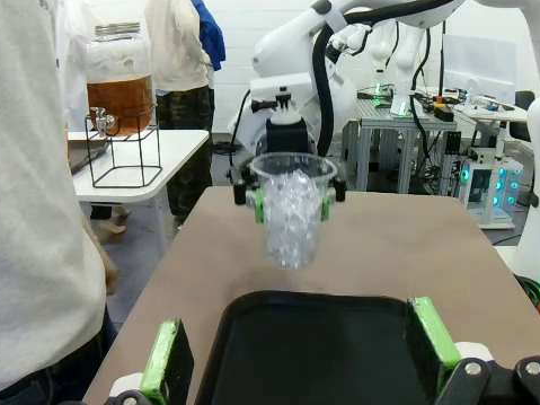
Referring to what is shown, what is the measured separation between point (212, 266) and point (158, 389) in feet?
1.814

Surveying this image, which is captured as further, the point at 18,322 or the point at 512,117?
the point at 512,117

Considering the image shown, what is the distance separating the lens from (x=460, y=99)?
236.3cm

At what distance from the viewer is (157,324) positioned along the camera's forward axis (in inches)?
20.20

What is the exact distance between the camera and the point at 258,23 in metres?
3.665

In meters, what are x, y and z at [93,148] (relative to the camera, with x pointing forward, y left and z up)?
(1.127, 0.525, 0.156)

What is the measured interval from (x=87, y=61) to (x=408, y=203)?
78.2 cm

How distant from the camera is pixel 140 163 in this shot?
3.284 ft

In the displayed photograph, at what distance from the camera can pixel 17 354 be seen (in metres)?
0.345

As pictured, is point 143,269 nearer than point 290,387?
No

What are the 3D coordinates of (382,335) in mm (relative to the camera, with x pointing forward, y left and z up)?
(490, -142, -171)

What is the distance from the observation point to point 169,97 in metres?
2.104

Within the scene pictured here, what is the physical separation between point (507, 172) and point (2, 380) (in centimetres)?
278.7

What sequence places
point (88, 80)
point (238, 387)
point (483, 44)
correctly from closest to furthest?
point (238, 387)
point (88, 80)
point (483, 44)

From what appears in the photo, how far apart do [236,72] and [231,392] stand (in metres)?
3.764

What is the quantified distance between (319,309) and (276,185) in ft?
0.755

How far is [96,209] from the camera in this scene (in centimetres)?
241.3

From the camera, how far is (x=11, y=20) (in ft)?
1.028

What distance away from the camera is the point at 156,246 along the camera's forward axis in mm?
2217

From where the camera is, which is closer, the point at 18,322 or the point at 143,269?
the point at 18,322

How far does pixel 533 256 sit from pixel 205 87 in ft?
6.173

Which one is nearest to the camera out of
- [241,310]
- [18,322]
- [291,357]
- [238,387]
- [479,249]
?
[18,322]

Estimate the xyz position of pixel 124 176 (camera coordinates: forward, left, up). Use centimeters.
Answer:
(96.4, 35.9, 6.2)
